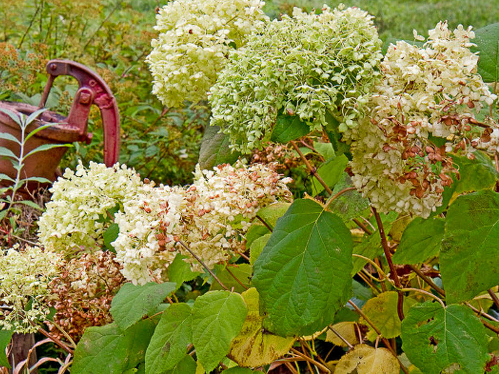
Say how far the green hydrangea leaf seen at [305, 270] is from the curved pump lever seen at [85, 101]. Give it in mm. Answer: 686
how long the white hydrangea flower cluster seen at [194, 219] in real life
Give it in mm. Answer: 207
How broad is the green hydrangea leaf seen at [305, 270]? Give it in mm. Answer: 103
Width across the thick plant stem seen at [390, 265], please. Give it in mm. Answer: 6
Identify whichever of the curved pump lever and the green hydrangea leaf seen at [305, 270] lies farther from the camera. Answer: curved pump lever
